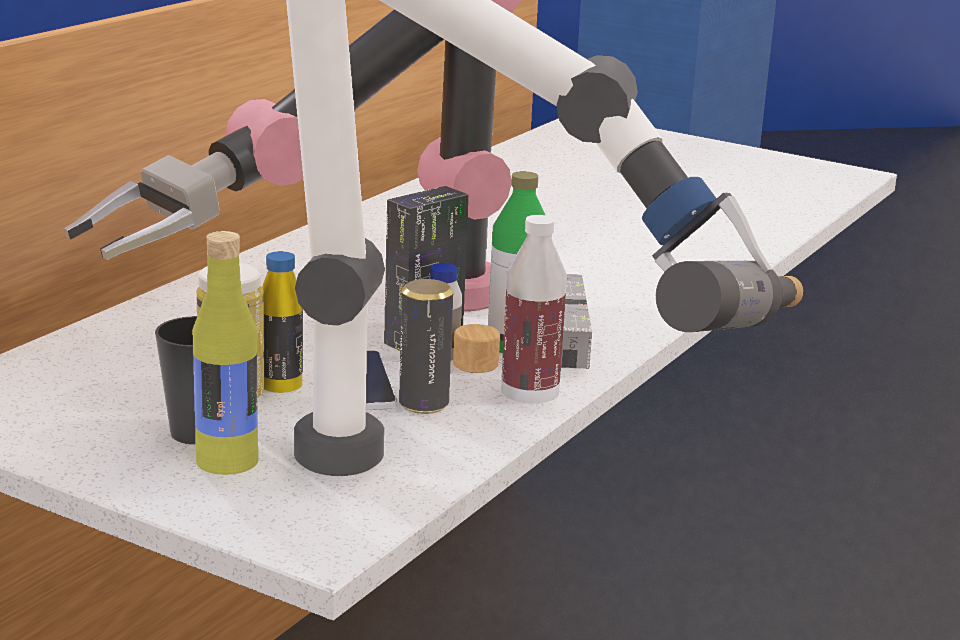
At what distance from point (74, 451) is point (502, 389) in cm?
45.6

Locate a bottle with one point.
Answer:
(225, 366)

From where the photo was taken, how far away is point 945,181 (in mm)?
5127

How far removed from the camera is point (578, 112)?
4.867 ft

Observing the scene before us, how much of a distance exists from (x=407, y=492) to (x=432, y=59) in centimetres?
121.1

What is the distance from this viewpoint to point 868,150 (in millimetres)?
5430

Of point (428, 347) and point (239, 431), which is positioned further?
point (428, 347)

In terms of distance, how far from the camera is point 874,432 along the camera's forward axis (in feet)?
11.10

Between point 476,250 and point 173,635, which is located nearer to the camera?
point 476,250

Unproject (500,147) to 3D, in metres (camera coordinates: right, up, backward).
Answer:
(0.034, 0.282, -2.636)

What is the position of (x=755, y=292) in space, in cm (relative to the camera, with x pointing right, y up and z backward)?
(23.8, 2.4, -139.2)

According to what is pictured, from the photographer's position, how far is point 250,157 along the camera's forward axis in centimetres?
182.7

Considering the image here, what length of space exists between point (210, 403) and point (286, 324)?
0.647 feet

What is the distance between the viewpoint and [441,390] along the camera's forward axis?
1679mm

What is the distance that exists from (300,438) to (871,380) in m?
2.34

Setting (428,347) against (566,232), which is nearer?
(428,347)

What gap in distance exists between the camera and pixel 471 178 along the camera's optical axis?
74.73 inches

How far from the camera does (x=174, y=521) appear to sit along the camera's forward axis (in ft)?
4.77
